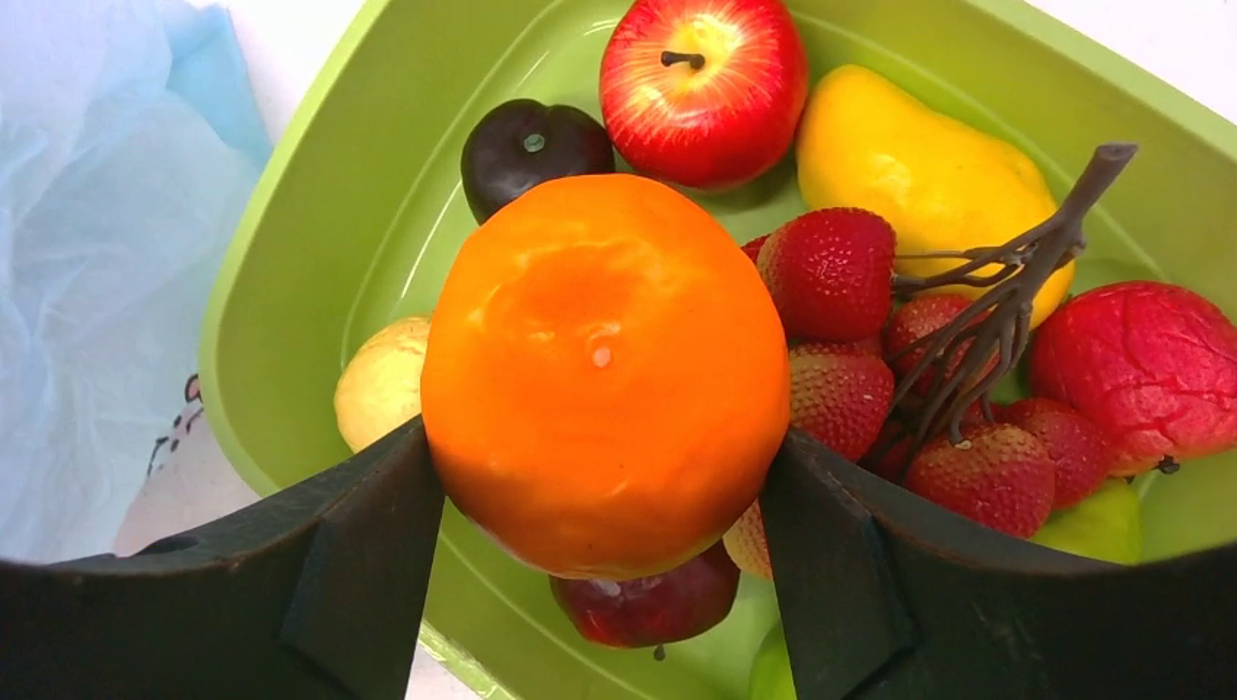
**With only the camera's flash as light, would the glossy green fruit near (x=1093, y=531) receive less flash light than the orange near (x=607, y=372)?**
Yes

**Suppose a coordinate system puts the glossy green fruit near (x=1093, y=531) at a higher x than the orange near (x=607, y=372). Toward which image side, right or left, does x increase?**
Right

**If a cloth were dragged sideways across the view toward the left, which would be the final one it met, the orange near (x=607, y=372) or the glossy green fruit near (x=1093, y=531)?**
The orange

